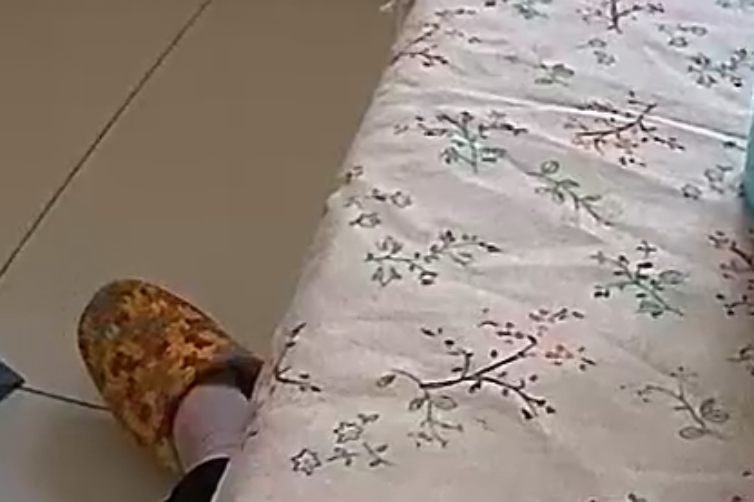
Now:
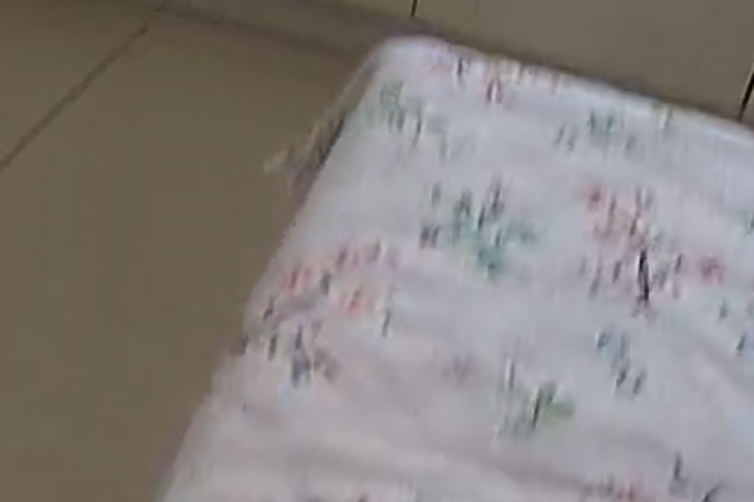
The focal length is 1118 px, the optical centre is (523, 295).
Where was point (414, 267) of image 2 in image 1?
[483, 16]
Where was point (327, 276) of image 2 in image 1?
[435, 24]
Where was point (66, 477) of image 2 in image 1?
[243, 281]
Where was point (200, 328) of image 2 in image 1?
[332, 168]
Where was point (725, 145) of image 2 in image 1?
out of view
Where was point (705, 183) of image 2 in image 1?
out of view
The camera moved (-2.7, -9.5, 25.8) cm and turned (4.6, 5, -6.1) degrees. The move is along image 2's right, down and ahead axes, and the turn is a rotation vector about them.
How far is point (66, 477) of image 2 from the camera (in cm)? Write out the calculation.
In image 1: (243, 281)
Lens distortion: too large to triangulate
Estimated depth ≈ 74.6 cm
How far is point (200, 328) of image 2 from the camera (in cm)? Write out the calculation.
In image 1: (332, 168)
Lens distortion: too large to triangulate
Estimated depth ≈ 89.0 cm
